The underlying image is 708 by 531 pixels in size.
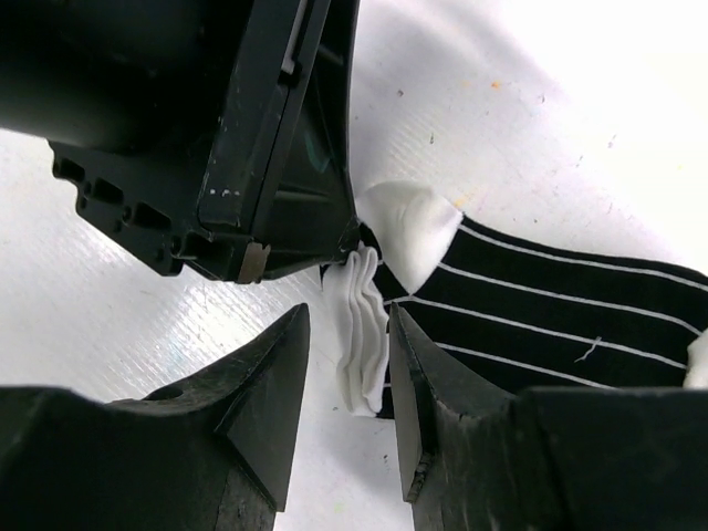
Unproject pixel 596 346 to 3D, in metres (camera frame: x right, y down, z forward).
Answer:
(0.096, 0.034, 0.178)

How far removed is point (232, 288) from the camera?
19.1 cm

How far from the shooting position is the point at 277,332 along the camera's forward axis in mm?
116

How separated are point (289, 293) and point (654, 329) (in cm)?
15.4

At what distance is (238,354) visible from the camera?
100mm

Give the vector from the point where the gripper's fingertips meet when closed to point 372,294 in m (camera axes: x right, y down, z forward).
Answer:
(0.009, -0.006, 0.030)

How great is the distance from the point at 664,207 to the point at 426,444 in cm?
18.4

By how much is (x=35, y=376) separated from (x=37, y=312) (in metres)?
0.028

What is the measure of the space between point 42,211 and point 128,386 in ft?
0.292

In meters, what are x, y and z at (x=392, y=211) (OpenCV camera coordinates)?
(0.012, -0.022, 0.184)

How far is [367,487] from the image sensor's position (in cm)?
18.3

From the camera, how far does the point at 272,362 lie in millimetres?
96

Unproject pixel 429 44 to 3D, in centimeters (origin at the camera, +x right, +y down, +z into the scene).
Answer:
(3.1, -10.1, 19.9)

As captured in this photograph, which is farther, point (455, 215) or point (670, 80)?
point (670, 80)

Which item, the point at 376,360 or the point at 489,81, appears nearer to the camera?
the point at 376,360

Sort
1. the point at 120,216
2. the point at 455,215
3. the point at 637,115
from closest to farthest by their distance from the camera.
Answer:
the point at 120,216
the point at 455,215
the point at 637,115

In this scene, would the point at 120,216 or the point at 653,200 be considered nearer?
the point at 120,216

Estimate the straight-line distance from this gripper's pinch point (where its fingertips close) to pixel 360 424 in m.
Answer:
0.062

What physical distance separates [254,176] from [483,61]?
15.1 centimetres

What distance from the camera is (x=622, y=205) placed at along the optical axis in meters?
0.191

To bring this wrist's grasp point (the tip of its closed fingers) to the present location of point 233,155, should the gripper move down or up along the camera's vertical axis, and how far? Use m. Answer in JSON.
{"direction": "up", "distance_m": 0.039}

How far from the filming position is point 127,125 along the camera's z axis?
0.083 meters

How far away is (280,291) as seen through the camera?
0.190 metres

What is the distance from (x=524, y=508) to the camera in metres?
0.035

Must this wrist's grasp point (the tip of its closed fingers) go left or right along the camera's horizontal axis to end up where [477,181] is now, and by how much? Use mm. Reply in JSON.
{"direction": "right", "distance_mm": 56}

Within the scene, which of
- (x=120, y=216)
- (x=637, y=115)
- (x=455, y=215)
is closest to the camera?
(x=120, y=216)
